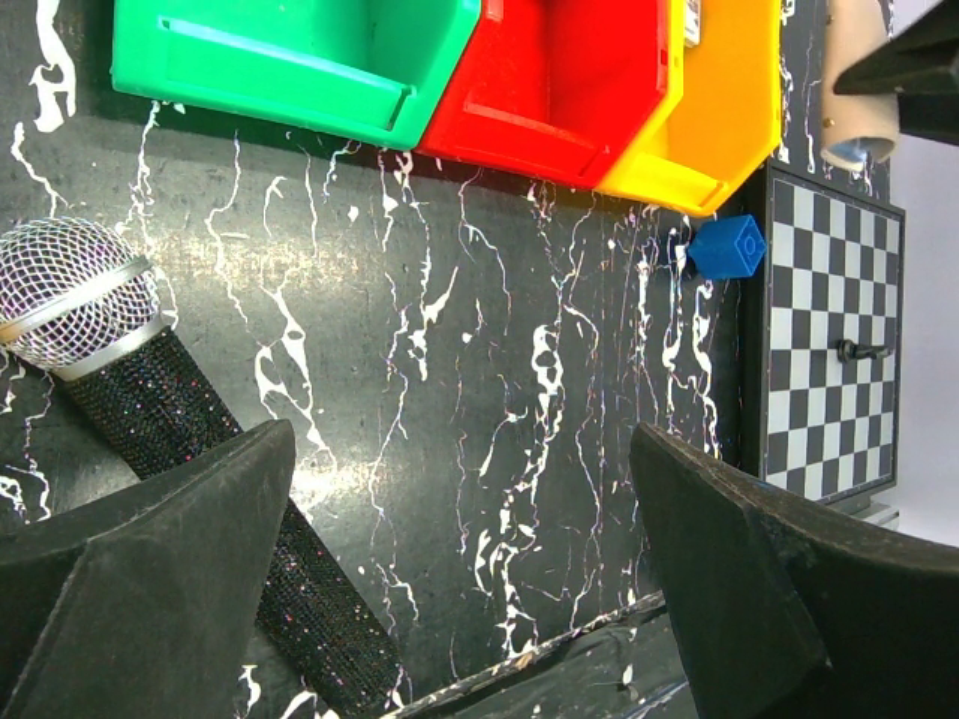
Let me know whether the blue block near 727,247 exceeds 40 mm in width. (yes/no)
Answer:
Yes.
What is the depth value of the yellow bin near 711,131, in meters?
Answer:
0.40 m.
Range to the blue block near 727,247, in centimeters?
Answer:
42 cm.
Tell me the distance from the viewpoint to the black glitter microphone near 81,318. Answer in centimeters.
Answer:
18 cm.
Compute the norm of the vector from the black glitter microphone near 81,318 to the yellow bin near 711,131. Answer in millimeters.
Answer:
390 mm.
